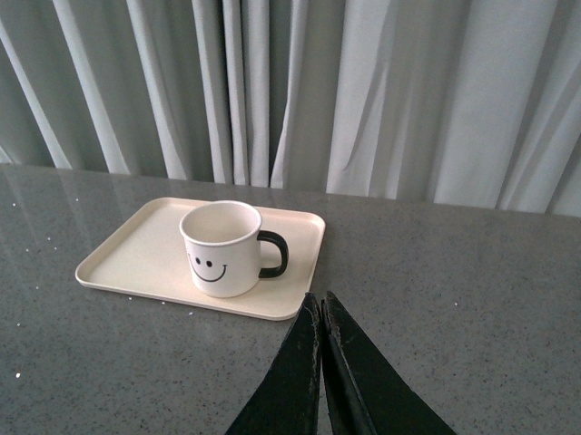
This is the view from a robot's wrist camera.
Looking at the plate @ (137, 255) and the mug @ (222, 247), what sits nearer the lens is the mug.
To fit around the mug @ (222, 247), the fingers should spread 4.1 inches.
